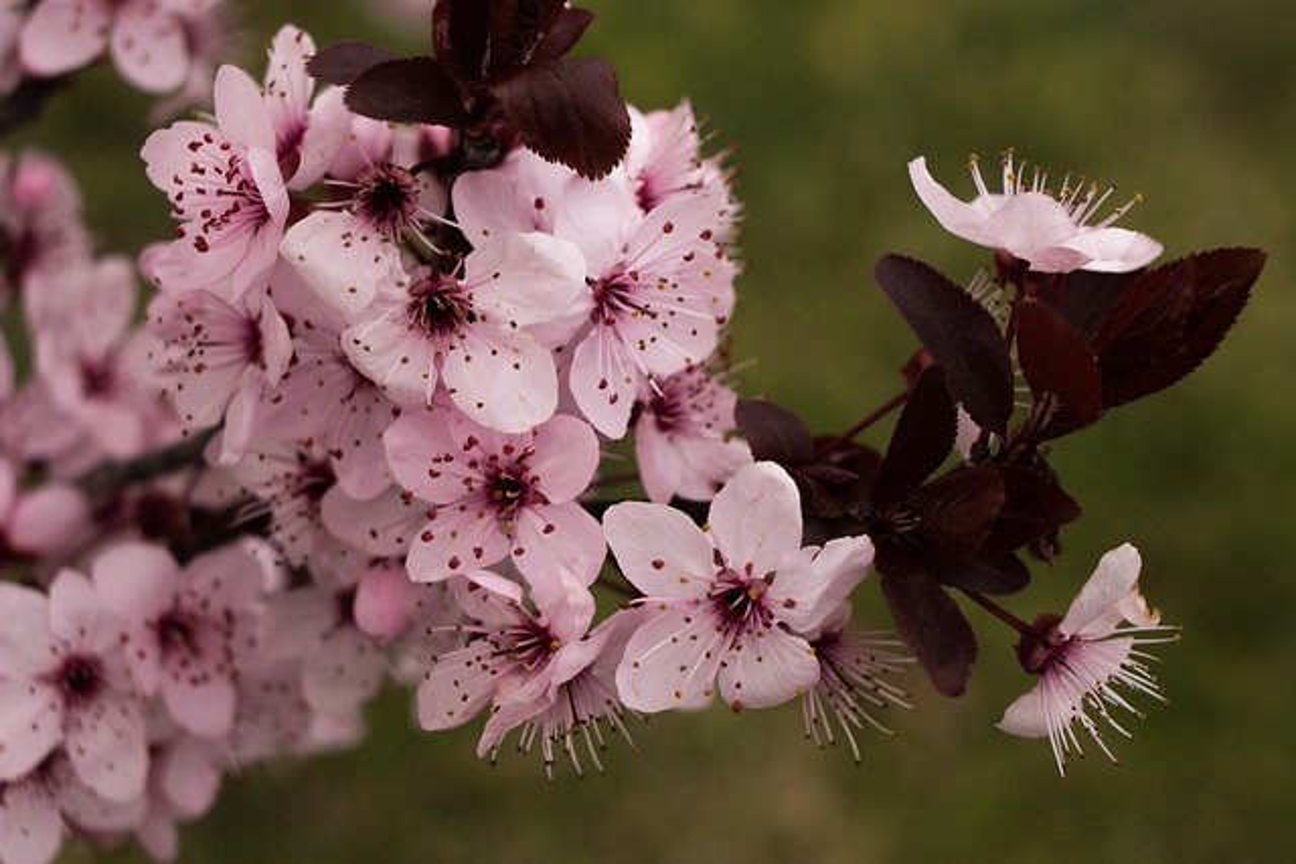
Q1. Teleop here, how wide is the cherry blossom flower near (x=727, y=595) so I can set the jaws?
a) 0.022 m b) 0.011 m c) 0.045 m
A1. a)

Q2. How long would the cluster of leaves near (x=1009, y=448) be if I held it up to a ruler?
a) 0.047 m b) 0.073 m
A2. a)

Q3. Does the pink petal near (x=501, y=379) measure less than 0.022 m from side to side?
a) Yes b) No
A3. a)

Q4. Depth reading at the cherry blossom flower near (x=727, y=595)?
a) 0.302 m b) 0.211 m c) 0.147 m
A4. b)

